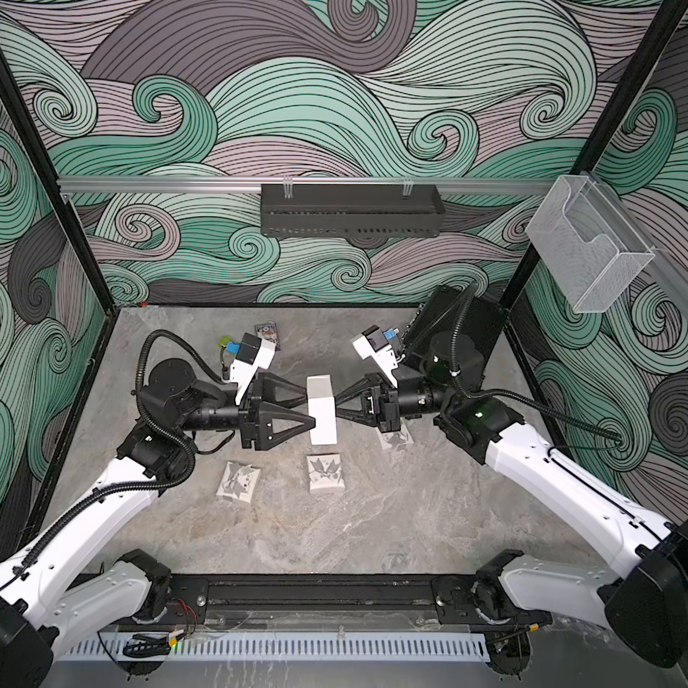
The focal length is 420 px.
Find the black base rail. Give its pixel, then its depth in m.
(211, 601), 0.759 m
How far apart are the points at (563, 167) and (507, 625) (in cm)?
95.9
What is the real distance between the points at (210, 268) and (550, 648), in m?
1.104
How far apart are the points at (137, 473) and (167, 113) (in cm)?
73.6
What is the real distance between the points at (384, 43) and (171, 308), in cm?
83.5
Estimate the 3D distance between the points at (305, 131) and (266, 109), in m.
0.093
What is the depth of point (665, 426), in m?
0.758
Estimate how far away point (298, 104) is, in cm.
85.3
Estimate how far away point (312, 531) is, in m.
0.832
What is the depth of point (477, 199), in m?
1.021
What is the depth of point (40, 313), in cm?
95.3
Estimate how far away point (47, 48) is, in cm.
77.5
